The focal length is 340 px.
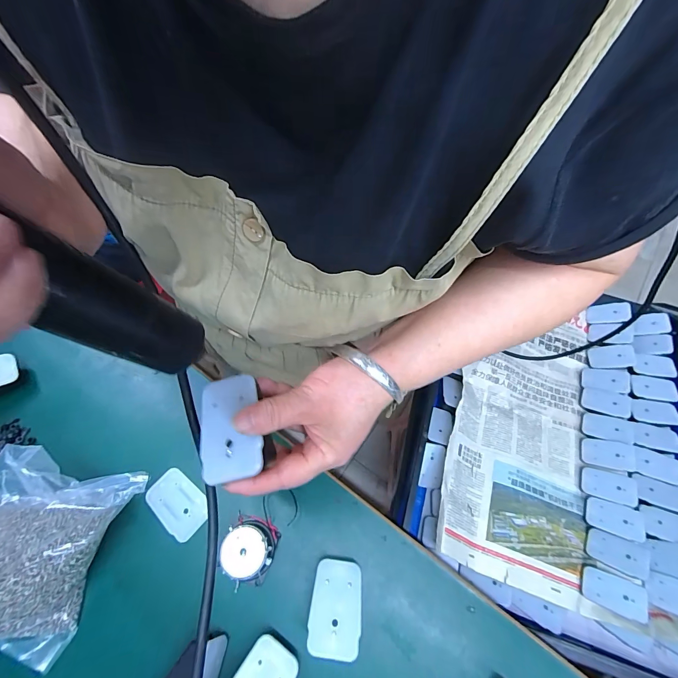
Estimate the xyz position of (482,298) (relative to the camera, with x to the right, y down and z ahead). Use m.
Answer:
(0.102, -0.029, 0.242)

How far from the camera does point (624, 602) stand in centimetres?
44.4

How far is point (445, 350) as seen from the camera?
0.767ft

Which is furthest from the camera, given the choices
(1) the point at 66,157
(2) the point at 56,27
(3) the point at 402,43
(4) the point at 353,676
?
(4) the point at 353,676

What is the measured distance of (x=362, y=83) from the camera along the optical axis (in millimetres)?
129

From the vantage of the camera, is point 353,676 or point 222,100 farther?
point 353,676

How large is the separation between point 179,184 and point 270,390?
5.97 inches

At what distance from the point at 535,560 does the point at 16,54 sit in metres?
0.701

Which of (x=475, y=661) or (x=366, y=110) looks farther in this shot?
(x=475, y=661)

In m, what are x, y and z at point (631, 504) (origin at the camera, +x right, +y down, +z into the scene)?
(0.436, 0.246, 0.504)

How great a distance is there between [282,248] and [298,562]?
320 mm

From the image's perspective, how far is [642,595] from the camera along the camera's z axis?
444 mm

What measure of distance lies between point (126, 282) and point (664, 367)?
2.738 ft

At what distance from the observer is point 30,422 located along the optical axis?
406mm

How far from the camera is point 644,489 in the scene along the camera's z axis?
0.528 metres

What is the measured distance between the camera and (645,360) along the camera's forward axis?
62.8cm

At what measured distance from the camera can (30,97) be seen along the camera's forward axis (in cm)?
16.6

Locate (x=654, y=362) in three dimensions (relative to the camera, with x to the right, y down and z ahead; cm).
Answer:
(58.0, 4.3, 62.3)

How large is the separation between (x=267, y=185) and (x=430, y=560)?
1.226ft

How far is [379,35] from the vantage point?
11.8 cm

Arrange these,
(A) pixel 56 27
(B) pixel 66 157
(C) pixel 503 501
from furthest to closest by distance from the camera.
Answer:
(C) pixel 503 501 → (B) pixel 66 157 → (A) pixel 56 27

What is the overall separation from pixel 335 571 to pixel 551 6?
39.8cm

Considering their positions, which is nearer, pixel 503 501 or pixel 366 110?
pixel 366 110
